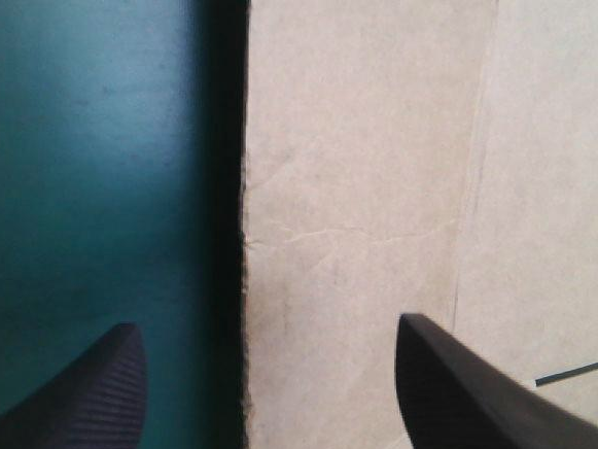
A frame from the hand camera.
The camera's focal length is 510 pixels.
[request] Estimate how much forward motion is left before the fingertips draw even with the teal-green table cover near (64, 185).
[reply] ~3.0 centimetres
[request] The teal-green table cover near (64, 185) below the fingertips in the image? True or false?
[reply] false
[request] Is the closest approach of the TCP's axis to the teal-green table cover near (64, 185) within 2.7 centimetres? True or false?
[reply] false
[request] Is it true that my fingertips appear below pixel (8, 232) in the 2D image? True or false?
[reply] true
